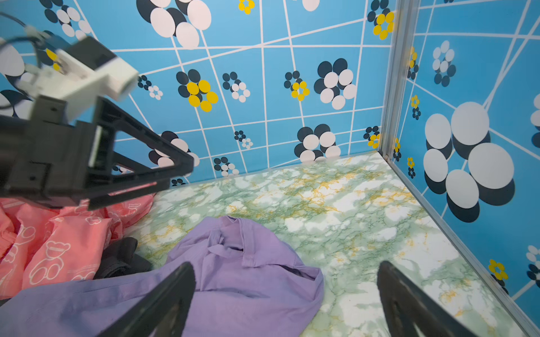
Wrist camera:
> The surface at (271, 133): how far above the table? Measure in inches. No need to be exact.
4
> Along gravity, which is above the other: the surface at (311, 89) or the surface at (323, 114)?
surface at (311, 89)
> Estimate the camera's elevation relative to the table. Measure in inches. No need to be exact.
15
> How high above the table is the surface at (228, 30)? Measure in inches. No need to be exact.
15
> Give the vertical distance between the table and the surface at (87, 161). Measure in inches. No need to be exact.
13
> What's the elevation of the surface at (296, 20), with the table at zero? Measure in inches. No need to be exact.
15
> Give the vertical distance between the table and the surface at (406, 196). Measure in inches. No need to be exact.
0
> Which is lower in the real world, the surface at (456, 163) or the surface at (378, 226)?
surface at (378, 226)
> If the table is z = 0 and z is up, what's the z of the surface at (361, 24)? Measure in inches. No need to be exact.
14
